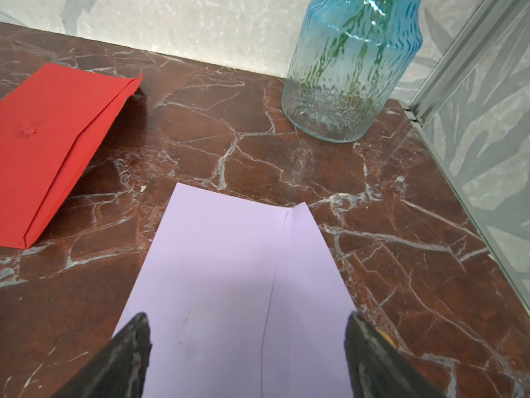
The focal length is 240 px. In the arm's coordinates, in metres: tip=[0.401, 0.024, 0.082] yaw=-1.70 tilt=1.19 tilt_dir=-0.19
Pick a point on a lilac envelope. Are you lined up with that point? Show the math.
Lilac envelope: pixel (226, 266)
Spot straight below the gripper: (229, 357)
Error right in the picture ≈ -0.005 m
Error up in the picture ≈ 0.056 m
Picture right, in the arm's axes = (cos(yaw), sin(yaw)) = (cos(-1.70), sin(-1.70)) = (-0.129, -0.992)
Picture up, in the arm's axes = (-sin(yaw), cos(yaw)) = (0.992, -0.129)
Move = error right · picture right + error up · picture up = -0.005 · (-0.129, -0.992) + 0.056 · (0.992, -0.129) = (0.056, -0.002) m
Target = tip + move = (0.401, 0.024) + (0.056, -0.002) = (0.457, 0.022) m
Length of the move = √(0.056² + (-0.002)²) = 0.056 m
Lined up (within 0.02 m)? 0.056 ≥ 0.02, so no
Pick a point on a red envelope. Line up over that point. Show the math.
Red envelope: pixel (5, 156)
Spot straight below the gripper: (229, 357)
Error right in the picture ≈ -0.206 m
Error up in the picture ≈ 0.132 m
Picture right, in the arm's axes = (cos(yaw), sin(yaw)) = (cos(-1.70), sin(-1.70)) = (-0.129, -0.992)
Picture up, in the arm's axes = (-sin(yaw), cos(yaw)) = (0.992, -0.129)
Move = error right · picture right + error up · picture up = -0.206 · (-0.129, -0.992) + 0.132 · (0.992, -0.129) = (0.158, 0.187) m
Target = tip + move = (0.401, 0.024) + (0.158, 0.187) = (0.559, 0.211) m
Length of the move = √(0.158² + 0.187²) = 0.245 m
Lined up before moving (within 0.02 m)? 0.245 ≥ 0.02, so no
